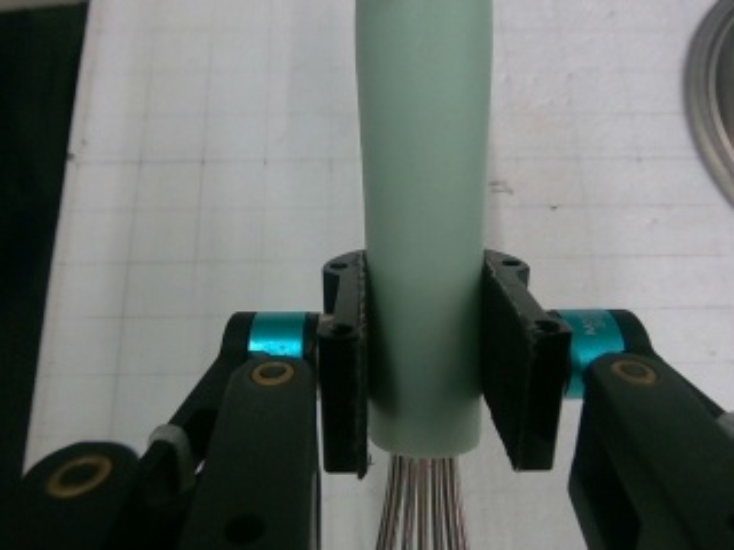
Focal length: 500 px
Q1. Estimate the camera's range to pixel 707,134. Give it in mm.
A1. Close to 192mm.

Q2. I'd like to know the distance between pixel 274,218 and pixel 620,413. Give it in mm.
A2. Roughly 143mm.

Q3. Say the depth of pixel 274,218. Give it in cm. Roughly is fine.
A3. That's 18cm.

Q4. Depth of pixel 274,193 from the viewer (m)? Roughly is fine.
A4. Around 0.18m.

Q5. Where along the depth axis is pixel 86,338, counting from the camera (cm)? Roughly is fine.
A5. Close to 17cm.

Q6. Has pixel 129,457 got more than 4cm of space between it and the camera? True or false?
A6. True.

